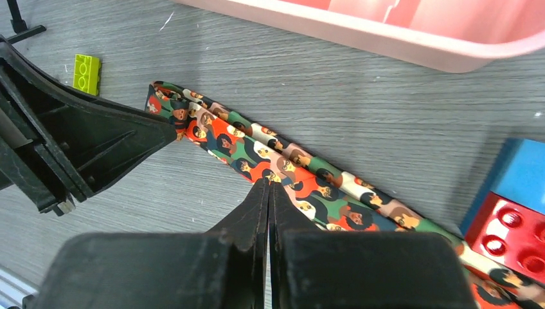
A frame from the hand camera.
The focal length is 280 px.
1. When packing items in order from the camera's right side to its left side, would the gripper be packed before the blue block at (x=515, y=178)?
no
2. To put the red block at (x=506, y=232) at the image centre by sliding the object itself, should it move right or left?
left
